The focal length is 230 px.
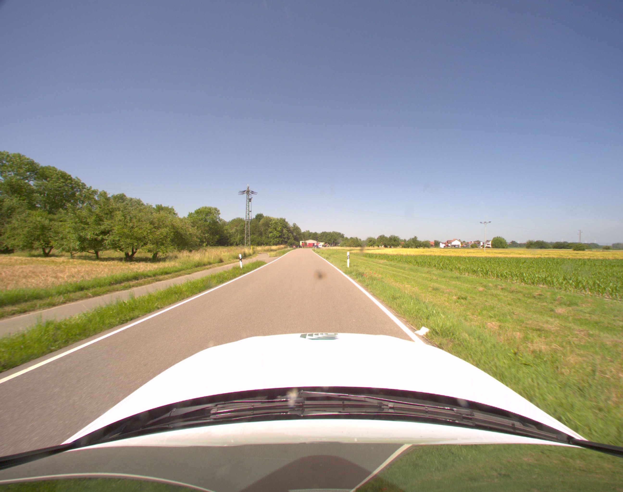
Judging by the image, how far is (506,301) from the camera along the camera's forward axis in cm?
913

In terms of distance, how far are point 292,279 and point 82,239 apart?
2121cm

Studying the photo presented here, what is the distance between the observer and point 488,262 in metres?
30.1

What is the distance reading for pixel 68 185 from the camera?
4688 centimetres

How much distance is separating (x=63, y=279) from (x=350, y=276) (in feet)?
40.3

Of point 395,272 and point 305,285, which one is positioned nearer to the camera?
point 305,285

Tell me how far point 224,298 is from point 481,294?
35.2 feet

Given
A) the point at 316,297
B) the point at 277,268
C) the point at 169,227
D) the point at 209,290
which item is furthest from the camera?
the point at 169,227

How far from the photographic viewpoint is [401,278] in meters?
15.7

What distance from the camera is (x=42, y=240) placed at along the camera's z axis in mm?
25452

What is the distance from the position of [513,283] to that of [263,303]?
13936 millimetres

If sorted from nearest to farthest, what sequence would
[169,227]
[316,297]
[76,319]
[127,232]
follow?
1. [76,319]
2. [316,297]
3. [127,232]
4. [169,227]

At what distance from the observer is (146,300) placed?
252 inches

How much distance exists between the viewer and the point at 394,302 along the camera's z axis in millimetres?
5648

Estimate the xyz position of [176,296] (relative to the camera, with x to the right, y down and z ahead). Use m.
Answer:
(-4.35, 1.59, 7.27)

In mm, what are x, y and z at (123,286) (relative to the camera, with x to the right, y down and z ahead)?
(-8111, 1733, 9843)

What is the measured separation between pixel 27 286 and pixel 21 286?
3.43ft

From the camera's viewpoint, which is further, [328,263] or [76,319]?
[328,263]

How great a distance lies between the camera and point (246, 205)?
158 feet

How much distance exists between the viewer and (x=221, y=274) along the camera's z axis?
460 inches

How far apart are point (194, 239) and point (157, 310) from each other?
23.1m

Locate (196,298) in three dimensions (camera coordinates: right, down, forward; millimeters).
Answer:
(-3643, 1626, 7121)

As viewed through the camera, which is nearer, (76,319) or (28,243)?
(76,319)
